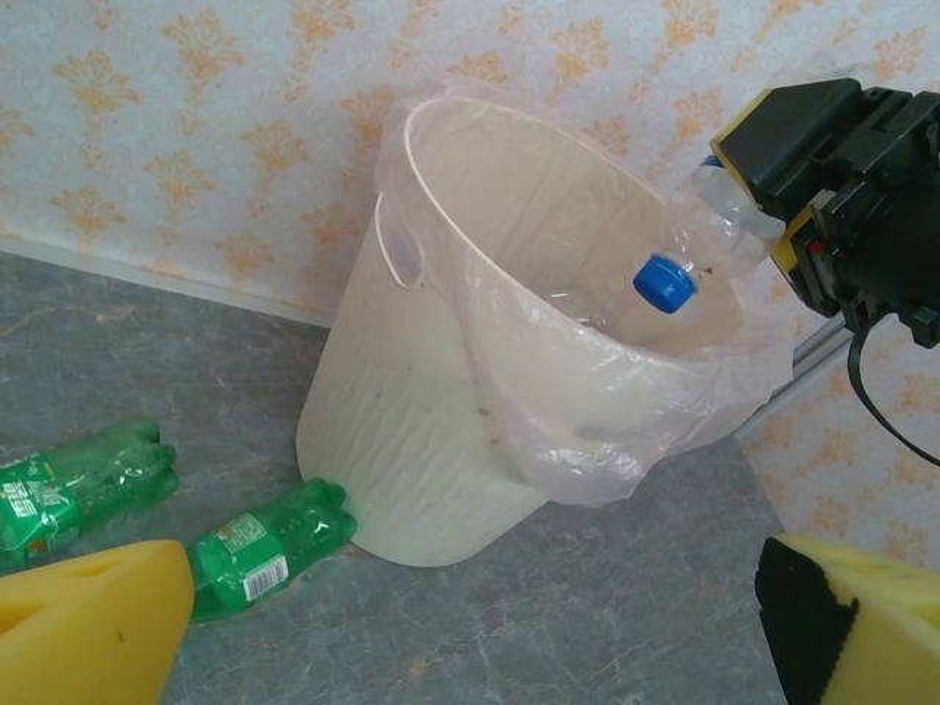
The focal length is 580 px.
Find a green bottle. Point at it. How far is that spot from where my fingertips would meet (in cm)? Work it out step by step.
Where the fingertips would meet: pixel (470, 567), depth ≈ 9.4 cm
Green bottle: pixel (250, 558), depth ≈ 37.2 cm
Ahead = object depth - fingertip depth = 37.2 - 9.4 = 27.8 cm
Right of the fingertips ≈ -13.9 cm
Down from the fingertips ≈ 9.8 cm
Straight-line distance = sqrt(ahead^2 + right^2 + down^2) = sqrt(27.8^2 + (-13.9)^2 + 9.8^2) = 32.6 cm
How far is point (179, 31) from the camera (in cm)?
44.2
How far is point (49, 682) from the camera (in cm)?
6.6
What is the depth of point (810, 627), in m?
0.080
